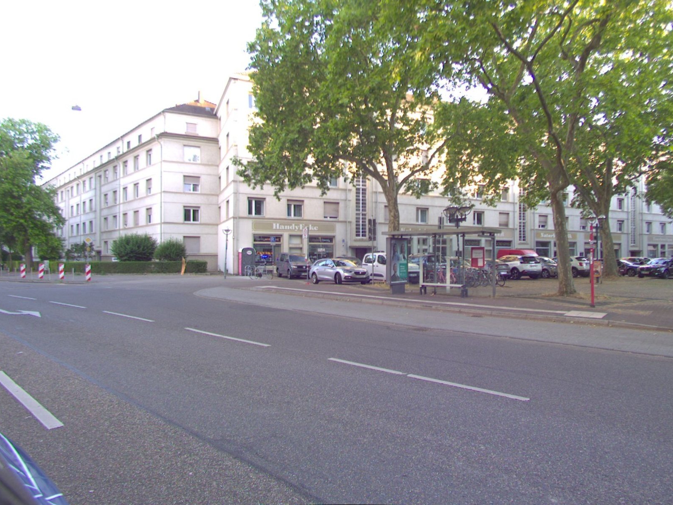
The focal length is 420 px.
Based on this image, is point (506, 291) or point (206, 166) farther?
point (206, 166)

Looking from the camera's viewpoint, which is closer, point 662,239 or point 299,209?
point 299,209

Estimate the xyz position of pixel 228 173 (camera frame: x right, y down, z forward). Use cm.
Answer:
(-1007, -716, 3955)

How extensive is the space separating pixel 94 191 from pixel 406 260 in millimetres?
56027

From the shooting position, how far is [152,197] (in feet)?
144

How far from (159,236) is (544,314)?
129ft

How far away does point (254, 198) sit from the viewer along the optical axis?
3671 centimetres

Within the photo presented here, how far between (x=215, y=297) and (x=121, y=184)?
40725mm

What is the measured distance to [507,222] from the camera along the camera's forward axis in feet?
160

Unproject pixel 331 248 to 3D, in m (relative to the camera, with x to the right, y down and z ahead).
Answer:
(-0.48, -0.33, 39.83)

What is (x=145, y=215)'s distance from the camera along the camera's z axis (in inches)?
1792

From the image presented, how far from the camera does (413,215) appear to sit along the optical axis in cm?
4318

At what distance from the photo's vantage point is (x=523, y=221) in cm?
4975

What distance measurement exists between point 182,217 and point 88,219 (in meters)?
27.4

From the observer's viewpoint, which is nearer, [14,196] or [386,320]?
[386,320]

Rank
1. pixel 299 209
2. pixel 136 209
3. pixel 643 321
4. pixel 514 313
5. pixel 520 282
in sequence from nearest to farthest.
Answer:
1. pixel 643 321
2. pixel 514 313
3. pixel 520 282
4. pixel 299 209
5. pixel 136 209

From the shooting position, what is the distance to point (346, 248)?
40076 millimetres

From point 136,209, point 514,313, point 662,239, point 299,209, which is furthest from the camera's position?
point 662,239

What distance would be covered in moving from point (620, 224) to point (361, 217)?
134 ft

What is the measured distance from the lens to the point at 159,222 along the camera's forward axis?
1676 inches

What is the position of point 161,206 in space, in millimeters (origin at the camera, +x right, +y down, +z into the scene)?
(-17301, -4425, 42359)

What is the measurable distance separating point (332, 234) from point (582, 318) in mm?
29936

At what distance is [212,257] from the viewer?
4395cm
